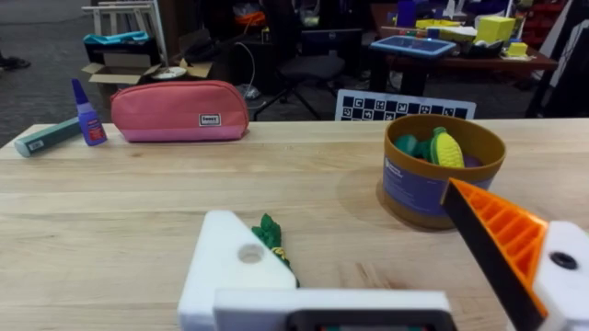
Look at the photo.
Input: How far does the camera sit from point (529, 93)? No need to be exact. Tell me briefly.
Output: Estimated at 333 centimeters.
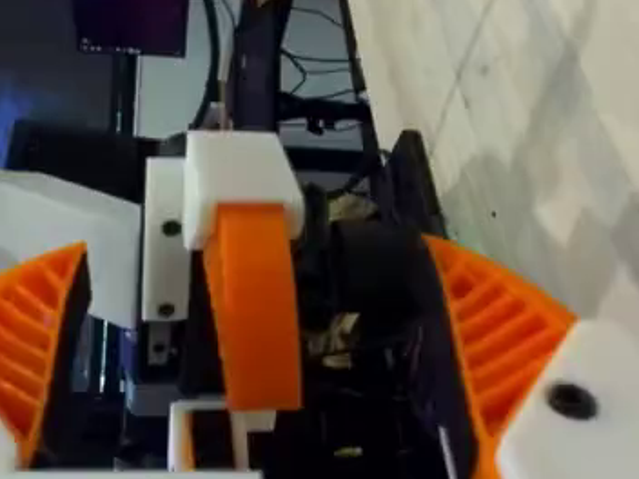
Input: How far does the camera sit from point (632, 207)? No need to be exact. Tell me briefly.
Output: Estimated at 29 centimeters.
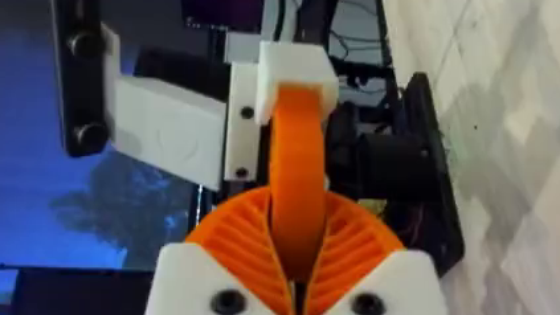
Input: How far does the camera sit from point (0, 282)? No need to be exact. Tell me briefly.
Output: Estimated at 206 centimeters.
